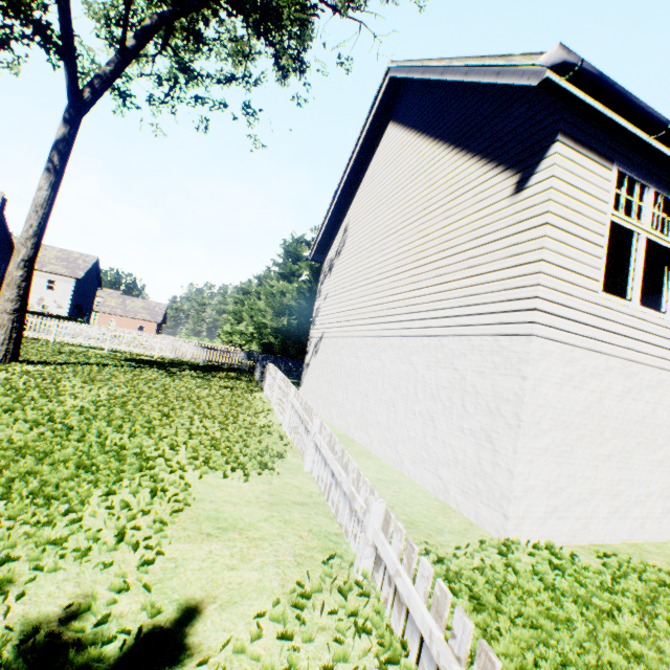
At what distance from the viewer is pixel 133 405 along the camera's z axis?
739 cm

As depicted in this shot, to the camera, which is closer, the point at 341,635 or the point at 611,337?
the point at 341,635

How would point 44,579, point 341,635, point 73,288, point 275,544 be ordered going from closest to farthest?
point 341,635
point 44,579
point 275,544
point 73,288

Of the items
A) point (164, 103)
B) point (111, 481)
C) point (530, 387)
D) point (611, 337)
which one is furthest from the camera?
point (164, 103)

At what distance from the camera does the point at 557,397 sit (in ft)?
14.7

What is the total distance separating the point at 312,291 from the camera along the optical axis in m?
25.5

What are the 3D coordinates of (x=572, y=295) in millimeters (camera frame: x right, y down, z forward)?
(3263, -540, 4609)

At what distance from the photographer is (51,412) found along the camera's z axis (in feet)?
19.4

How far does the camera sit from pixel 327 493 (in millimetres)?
4539

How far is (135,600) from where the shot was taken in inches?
100.0

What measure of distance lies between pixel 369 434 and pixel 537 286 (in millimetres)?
4841

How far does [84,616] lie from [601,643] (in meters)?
3.92

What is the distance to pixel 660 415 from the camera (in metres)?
5.30

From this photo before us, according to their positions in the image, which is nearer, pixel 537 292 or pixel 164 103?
pixel 537 292

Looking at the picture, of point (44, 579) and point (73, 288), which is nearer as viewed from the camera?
point (44, 579)

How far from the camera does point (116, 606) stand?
246 cm

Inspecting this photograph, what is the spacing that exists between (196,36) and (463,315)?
16743mm

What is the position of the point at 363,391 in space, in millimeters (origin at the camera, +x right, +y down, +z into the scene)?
(722, 1405, 8406)

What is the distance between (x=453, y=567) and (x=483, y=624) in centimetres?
90

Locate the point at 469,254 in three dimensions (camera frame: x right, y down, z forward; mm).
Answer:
(2303, -1371, 5734)

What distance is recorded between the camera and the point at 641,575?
3.81 metres

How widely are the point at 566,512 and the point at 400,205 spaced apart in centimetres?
707

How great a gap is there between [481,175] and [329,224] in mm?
7855
